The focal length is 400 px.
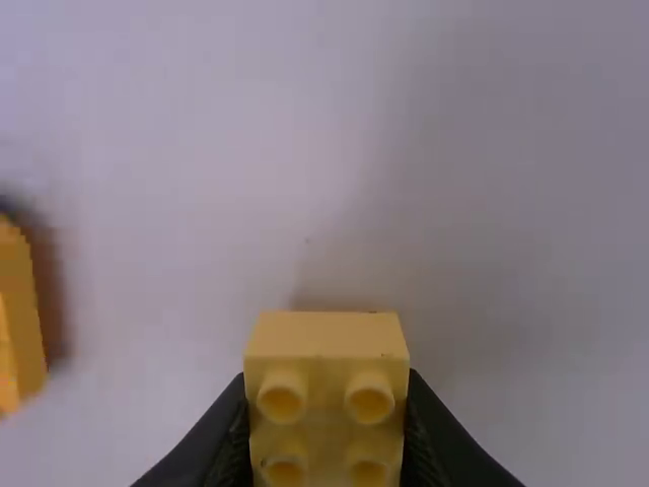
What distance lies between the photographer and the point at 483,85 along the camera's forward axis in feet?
0.26

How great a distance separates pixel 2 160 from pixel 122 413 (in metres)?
0.08

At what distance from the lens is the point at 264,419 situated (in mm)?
78

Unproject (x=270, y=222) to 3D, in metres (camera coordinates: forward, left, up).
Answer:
(0.096, 0.013, 0.006)

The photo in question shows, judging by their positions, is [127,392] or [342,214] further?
[127,392]

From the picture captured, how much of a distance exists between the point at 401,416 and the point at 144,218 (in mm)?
78

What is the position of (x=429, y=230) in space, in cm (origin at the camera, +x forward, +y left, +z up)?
(9.0, -2.3, 0.4)

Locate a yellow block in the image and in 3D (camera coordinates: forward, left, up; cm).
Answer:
(328, 340), at (8.1, 0.0, -1.9)

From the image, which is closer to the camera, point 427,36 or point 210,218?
point 427,36

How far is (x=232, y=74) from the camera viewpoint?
0.288 feet

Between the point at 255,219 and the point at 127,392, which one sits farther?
the point at 127,392

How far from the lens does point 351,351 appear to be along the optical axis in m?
0.08

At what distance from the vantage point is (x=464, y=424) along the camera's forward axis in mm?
103

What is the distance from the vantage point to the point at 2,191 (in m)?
0.11

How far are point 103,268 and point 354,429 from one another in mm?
80

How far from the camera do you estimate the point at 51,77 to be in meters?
0.10

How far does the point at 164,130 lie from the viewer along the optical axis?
0.310ft
